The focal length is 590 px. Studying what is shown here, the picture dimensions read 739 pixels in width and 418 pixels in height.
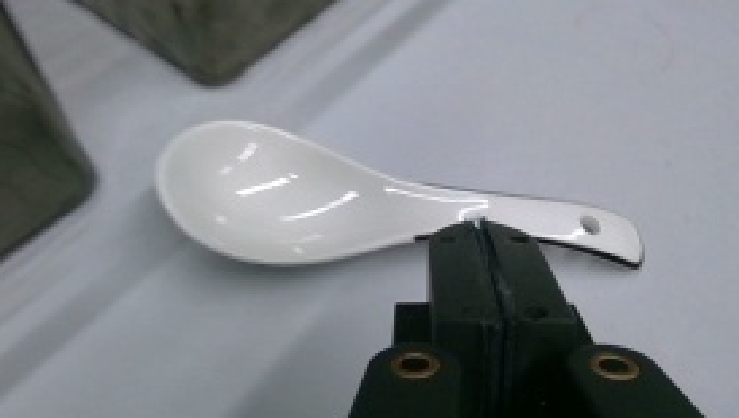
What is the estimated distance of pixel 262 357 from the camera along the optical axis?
15.1 centimetres

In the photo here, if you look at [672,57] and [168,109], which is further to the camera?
[672,57]

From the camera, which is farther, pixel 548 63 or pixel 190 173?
pixel 548 63

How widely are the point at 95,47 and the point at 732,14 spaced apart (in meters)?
0.247

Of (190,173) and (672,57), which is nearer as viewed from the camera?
(190,173)

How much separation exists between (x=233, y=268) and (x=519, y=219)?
0.264 ft

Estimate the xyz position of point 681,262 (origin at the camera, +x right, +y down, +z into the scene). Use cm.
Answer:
(9.5, 1.6, 16.9)

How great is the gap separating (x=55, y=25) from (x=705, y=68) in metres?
0.236

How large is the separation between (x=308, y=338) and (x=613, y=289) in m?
0.088

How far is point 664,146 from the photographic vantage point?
0.193 metres

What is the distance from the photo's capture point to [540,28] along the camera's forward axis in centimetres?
22.3

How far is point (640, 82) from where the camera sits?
0.210 metres

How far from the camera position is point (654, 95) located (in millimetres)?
207

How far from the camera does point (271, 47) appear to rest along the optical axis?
0.207m

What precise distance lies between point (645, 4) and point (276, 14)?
15.1cm

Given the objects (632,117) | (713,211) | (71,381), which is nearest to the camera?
(71,381)

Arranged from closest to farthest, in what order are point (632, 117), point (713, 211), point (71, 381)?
1. point (71, 381)
2. point (713, 211)
3. point (632, 117)

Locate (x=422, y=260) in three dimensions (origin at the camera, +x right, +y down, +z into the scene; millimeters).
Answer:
(15, 15, 168)

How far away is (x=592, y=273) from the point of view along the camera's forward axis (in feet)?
0.546

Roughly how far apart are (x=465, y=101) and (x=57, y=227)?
130 mm

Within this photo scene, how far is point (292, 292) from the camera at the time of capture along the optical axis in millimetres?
161

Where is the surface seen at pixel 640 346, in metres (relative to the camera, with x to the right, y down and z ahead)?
(0.075, 0.038, 0.154)

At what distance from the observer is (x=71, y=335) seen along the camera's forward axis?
0.153 m
